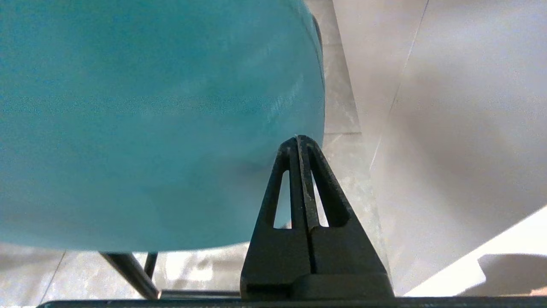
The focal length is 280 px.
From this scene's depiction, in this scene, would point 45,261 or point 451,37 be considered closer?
point 451,37

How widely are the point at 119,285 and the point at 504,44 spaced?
3.155ft

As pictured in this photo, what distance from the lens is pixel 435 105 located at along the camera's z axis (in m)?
0.388

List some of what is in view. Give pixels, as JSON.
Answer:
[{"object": "teal backrest", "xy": [150, 128]}]

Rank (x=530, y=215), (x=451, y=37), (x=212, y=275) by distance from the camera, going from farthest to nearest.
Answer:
(x=212, y=275), (x=451, y=37), (x=530, y=215)

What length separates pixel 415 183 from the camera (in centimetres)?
48.7

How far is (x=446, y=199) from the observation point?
0.380 metres

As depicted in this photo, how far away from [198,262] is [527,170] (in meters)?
0.774

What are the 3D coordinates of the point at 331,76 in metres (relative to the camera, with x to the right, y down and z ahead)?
(0.248, -0.352, 1.224)

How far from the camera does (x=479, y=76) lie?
289mm

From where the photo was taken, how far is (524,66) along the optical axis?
0.232 metres

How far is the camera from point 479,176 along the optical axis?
0.983 feet

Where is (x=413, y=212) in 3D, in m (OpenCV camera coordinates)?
(0.252, 0.104, 0.505)

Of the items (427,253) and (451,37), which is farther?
(427,253)

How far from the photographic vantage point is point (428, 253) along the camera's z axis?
0.449 metres

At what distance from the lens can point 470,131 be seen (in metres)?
0.309

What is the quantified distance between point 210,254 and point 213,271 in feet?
0.165

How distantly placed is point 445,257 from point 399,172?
0.676 ft
